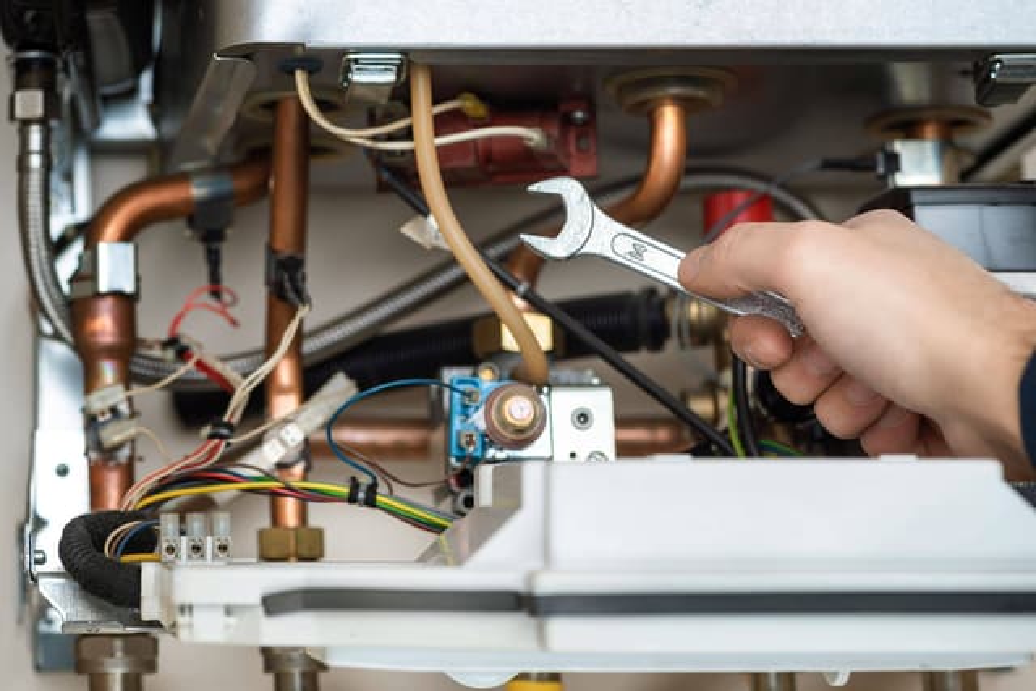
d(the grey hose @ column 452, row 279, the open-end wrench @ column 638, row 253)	9.2 inches
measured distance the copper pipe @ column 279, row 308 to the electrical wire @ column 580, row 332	6.1 inches
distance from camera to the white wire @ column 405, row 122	38.0 inches
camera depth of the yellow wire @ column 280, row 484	37.8 inches
